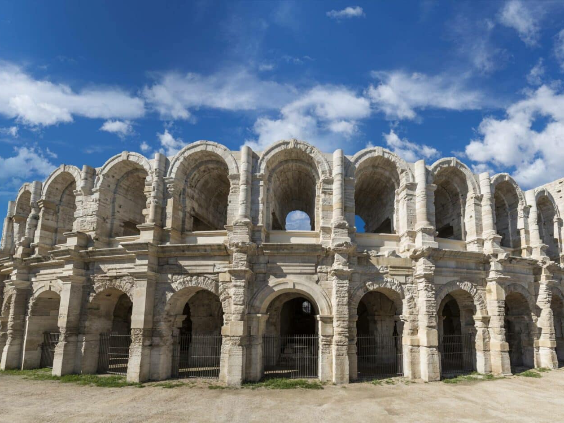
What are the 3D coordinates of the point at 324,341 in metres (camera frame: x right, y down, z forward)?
(1.66, 5.02, 13.70)

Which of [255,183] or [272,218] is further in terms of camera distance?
[272,218]

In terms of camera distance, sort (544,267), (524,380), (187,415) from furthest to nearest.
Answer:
(544,267)
(524,380)
(187,415)

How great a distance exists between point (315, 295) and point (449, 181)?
9451 millimetres

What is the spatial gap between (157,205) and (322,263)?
7.43m

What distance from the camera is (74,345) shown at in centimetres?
1539

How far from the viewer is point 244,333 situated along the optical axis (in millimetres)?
13580

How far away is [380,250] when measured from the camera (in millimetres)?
15253

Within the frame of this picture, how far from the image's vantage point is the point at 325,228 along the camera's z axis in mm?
14854

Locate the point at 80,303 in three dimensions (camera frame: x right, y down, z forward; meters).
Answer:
(-8.73, 3.97, 15.75)

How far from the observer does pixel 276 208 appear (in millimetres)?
19479

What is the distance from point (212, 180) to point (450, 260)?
12053 mm

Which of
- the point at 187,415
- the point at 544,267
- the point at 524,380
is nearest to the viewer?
the point at 187,415

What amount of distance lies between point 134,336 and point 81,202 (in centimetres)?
704

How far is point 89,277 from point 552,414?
57.9ft

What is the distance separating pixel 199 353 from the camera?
17290 millimetres

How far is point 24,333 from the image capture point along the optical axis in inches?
693

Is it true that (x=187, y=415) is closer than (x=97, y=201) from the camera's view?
Yes

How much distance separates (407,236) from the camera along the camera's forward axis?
15.2 m

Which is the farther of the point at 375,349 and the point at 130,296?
the point at 375,349

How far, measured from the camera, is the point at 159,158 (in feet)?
53.0

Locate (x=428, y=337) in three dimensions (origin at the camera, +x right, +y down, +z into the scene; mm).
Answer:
(5805, 5011, 13858)

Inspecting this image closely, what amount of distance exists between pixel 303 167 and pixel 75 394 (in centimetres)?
1236
